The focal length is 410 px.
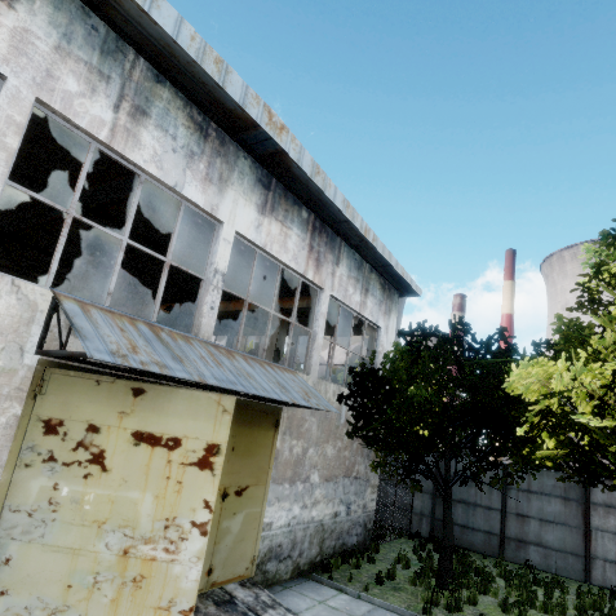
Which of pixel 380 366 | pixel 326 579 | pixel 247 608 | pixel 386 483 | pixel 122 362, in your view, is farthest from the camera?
pixel 386 483

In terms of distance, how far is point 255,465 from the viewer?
9643 mm

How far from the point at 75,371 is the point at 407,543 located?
49.4 ft

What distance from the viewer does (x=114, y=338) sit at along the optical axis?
6.03m

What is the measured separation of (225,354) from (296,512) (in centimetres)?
532

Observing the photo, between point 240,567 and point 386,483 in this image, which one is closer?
point 240,567

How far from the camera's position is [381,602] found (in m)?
9.59

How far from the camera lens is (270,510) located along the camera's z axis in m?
10.1

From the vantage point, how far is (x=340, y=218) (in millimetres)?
12334

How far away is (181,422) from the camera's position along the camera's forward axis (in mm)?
6000

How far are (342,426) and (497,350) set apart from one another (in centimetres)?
524

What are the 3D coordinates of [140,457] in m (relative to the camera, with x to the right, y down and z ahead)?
(-2.36, 2.14, 5.86)

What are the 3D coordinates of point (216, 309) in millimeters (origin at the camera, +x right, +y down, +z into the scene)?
(-1933, 55, 8943)

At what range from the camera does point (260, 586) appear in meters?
9.11

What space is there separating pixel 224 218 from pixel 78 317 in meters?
4.10

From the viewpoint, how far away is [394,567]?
1161 centimetres

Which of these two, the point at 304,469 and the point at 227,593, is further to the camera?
the point at 304,469

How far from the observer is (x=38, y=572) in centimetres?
545

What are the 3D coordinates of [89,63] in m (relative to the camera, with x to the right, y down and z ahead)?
(-3.46, -3.87, 7.06)

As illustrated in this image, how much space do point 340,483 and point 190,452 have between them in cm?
818

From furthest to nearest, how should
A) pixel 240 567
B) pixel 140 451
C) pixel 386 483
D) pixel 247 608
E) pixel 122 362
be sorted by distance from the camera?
1. pixel 386 483
2. pixel 240 567
3. pixel 247 608
4. pixel 140 451
5. pixel 122 362

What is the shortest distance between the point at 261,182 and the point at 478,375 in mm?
8389
